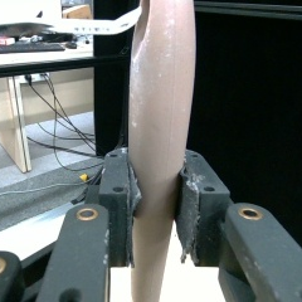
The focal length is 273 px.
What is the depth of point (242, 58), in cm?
105.6
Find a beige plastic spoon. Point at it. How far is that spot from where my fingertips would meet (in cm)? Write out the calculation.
Where the fingertips would meet: pixel (154, 166), depth: about 11.2 cm
Beige plastic spoon: pixel (159, 114), depth: about 8.1 cm
Forward = object depth - fingertip depth = 8.1 - 11.2 = -3.1 cm
Right of the fingertips: about -0.2 cm
Down from the fingertips: about -1.7 cm
Distance = sqrt(forward^2 + right^2 + down^2) = sqrt((-3.1)^2 + (-0.2)^2 + (-1.7)^2) = 3.5 cm
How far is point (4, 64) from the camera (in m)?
1.078
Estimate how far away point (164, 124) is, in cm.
8.2
